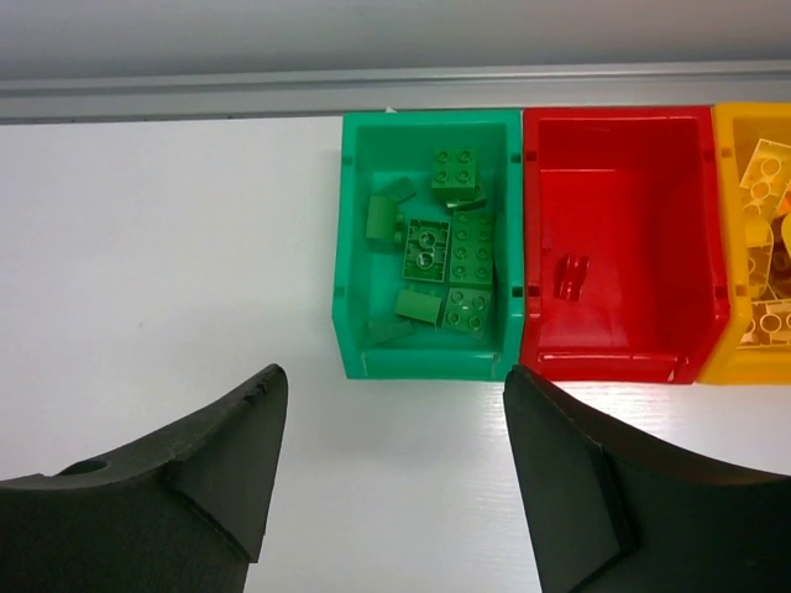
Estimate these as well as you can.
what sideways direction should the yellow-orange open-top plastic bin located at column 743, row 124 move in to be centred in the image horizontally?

Left

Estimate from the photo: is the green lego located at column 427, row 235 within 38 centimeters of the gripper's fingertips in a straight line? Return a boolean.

True

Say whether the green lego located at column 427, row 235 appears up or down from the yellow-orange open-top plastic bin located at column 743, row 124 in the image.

Down

